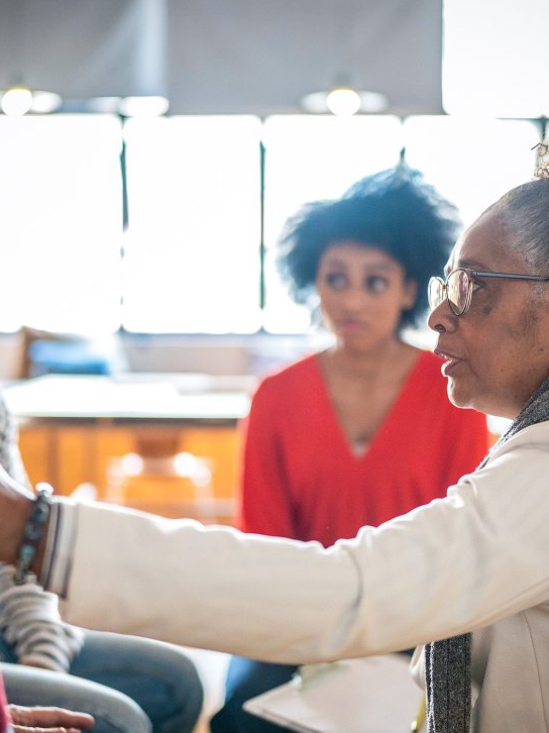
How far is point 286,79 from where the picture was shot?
674cm

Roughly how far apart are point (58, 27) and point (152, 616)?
268 inches

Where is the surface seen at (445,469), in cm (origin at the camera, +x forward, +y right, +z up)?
(193, 38, -23)

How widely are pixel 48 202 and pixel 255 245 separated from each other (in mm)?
1764

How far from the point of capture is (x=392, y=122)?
22.8ft

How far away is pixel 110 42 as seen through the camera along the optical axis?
22.1ft

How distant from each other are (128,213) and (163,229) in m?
0.33

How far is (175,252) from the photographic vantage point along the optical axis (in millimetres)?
7194

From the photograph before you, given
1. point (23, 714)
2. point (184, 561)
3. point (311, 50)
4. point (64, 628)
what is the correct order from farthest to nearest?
point (311, 50)
point (64, 628)
point (23, 714)
point (184, 561)

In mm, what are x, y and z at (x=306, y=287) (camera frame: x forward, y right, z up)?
(2327, 86, 215)

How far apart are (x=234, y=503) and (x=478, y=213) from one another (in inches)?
181

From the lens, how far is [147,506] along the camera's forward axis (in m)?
5.62

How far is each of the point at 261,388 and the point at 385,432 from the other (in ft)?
1.02

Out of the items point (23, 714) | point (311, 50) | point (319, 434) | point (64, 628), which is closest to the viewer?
point (23, 714)

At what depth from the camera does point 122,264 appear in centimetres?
724

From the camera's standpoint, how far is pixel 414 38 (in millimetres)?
6631

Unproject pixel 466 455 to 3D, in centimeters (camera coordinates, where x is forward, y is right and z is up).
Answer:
(192, 43, -20)

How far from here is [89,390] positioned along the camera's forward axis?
4444 millimetres

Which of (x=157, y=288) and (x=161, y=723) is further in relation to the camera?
(x=157, y=288)

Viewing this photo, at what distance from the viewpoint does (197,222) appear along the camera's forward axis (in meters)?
7.13

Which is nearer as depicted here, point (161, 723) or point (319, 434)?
point (161, 723)

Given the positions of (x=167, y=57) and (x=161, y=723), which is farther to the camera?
(x=167, y=57)

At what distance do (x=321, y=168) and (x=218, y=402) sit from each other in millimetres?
3470
